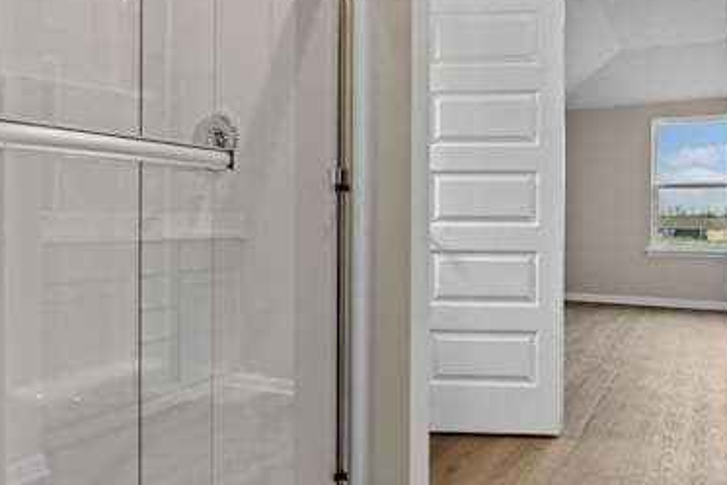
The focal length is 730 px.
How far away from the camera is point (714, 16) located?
20.2ft

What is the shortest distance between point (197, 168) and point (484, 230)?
1931 mm

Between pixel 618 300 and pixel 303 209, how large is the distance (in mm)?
7020

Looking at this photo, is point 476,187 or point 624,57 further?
point 624,57

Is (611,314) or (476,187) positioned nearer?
(476,187)

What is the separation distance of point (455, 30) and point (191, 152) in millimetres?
2067

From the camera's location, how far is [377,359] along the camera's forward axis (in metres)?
1.83

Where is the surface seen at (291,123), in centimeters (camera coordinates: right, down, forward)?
(-17, -28, 171)

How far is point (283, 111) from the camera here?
169 cm

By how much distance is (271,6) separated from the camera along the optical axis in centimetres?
167

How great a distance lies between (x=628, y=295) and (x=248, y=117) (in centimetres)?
720

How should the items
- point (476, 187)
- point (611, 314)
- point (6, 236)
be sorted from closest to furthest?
point (6, 236) → point (476, 187) → point (611, 314)

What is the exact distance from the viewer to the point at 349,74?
5.88ft

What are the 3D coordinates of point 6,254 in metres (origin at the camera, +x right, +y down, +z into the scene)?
(-0.68, 0.02, 1.36)

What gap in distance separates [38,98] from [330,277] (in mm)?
787

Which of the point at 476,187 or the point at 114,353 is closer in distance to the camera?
the point at 114,353

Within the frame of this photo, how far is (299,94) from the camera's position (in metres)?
1.72

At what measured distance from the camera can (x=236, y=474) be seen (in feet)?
5.24

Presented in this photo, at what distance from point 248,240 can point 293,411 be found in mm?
429

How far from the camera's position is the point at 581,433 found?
3.24m

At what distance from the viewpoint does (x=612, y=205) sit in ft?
26.6

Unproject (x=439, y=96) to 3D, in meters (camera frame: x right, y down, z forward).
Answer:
(0.33, -0.65, 3.20)

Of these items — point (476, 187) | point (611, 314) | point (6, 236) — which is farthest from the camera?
point (611, 314)
